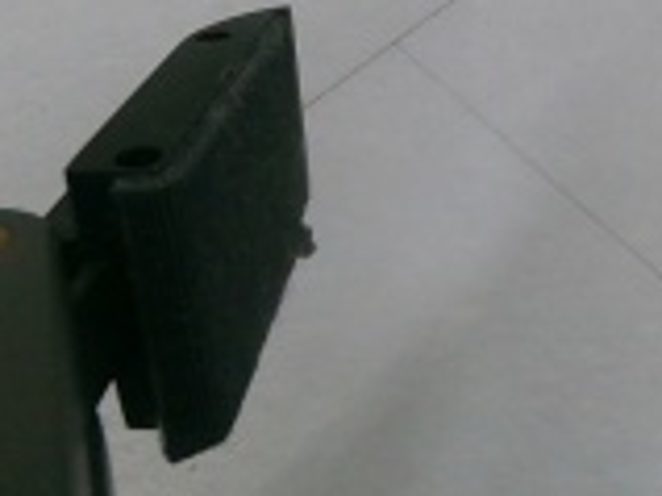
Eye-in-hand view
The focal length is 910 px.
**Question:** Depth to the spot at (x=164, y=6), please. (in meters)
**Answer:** about 0.187 m

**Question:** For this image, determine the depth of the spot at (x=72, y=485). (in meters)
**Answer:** about 0.062 m

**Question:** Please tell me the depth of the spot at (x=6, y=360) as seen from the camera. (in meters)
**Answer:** about 0.071 m

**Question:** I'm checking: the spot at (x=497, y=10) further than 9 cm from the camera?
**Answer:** yes

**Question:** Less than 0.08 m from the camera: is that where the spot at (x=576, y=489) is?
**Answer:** no

